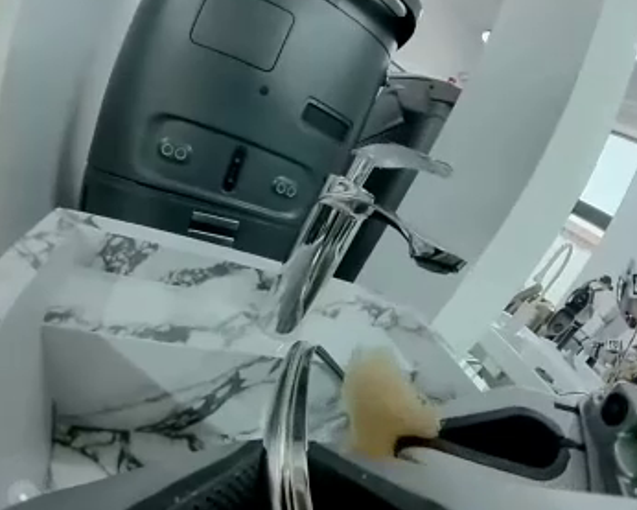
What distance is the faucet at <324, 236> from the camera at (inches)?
Around 8.9 inches
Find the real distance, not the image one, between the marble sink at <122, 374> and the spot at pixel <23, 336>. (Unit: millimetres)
Around 88 millimetres
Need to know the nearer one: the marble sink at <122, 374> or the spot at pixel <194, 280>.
The marble sink at <122, 374>
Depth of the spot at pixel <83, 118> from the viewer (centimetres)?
Around 62.9 centimetres
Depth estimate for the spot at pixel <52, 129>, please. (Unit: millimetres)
Around 476 millimetres
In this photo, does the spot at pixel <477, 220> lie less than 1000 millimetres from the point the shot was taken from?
Yes
